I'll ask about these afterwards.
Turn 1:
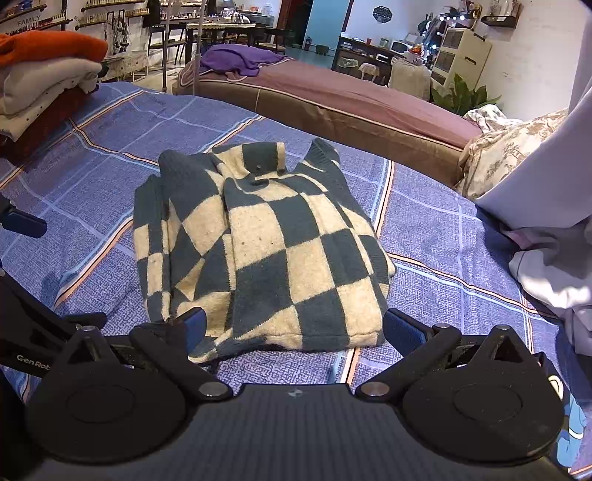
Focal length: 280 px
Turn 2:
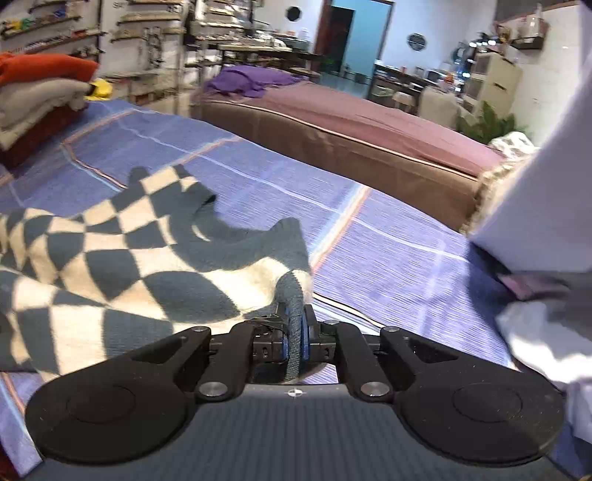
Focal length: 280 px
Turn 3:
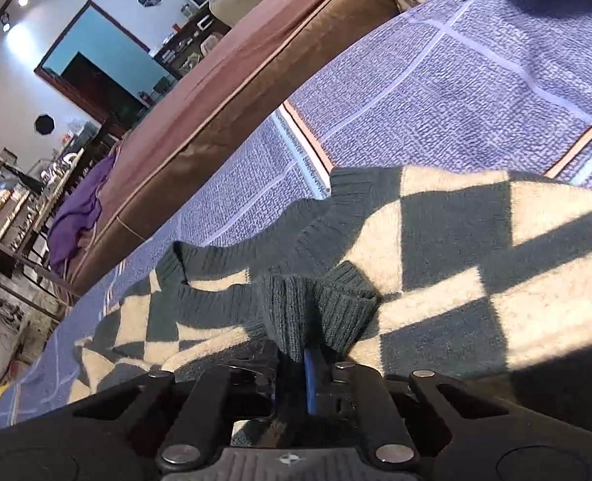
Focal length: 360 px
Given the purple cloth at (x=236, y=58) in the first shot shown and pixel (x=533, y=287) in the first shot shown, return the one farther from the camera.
purple cloth at (x=236, y=58) in the first shot shown
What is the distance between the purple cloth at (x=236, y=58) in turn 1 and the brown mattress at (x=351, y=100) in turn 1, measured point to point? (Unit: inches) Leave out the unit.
18.2
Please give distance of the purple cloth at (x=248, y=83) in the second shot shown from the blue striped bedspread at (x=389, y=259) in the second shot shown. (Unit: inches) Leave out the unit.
35.6
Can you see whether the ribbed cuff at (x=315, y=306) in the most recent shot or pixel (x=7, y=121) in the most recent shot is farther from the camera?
pixel (x=7, y=121) in the most recent shot
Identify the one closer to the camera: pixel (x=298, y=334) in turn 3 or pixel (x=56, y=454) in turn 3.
pixel (x=56, y=454) in turn 3
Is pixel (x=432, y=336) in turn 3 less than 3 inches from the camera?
no
